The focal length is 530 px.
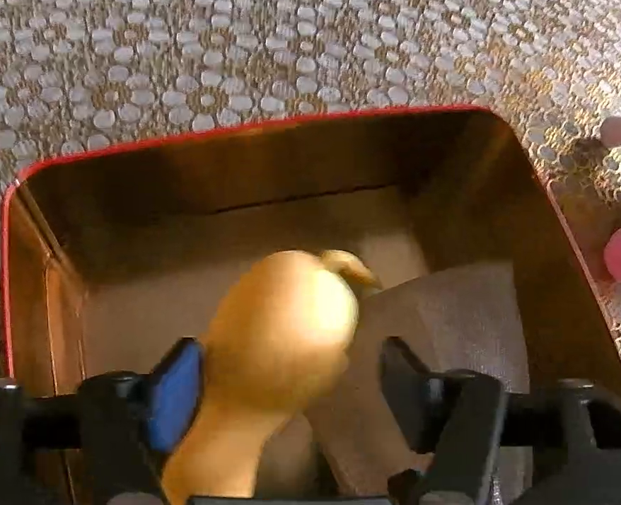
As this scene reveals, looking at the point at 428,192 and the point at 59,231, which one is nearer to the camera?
the point at 59,231

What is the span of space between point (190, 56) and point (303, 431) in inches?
7.66

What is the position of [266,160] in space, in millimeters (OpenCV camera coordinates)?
(-16, -33, 186)

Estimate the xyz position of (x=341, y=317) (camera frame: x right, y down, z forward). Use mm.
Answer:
(8, 17, 142)

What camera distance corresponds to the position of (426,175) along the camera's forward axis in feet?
0.728

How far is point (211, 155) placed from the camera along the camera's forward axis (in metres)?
0.174

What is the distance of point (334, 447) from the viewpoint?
0.173m

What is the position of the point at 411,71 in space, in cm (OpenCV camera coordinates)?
(5.7, -10.0, 28.0)

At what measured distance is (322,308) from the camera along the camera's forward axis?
0.140 m

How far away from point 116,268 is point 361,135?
108mm

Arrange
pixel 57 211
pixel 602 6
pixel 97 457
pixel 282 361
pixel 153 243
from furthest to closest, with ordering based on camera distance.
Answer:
pixel 602 6 > pixel 153 243 > pixel 57 211 > pixel 282 361 > pixel 97 457

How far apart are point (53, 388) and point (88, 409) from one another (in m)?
0.089

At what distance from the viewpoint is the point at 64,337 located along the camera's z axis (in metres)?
0.178

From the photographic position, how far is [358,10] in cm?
29.7

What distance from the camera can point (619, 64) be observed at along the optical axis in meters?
0.328

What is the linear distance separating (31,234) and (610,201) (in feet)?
0.935

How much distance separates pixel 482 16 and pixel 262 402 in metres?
0.298

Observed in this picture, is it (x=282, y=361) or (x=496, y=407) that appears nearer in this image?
(x=496, y=407)

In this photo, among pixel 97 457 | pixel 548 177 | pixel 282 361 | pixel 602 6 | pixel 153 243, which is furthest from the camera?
pixel 602 6

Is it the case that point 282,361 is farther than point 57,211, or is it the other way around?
point 57,211

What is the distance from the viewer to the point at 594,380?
0.158 m

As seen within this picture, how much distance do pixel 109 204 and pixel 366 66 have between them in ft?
0.539

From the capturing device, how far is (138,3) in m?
0.274
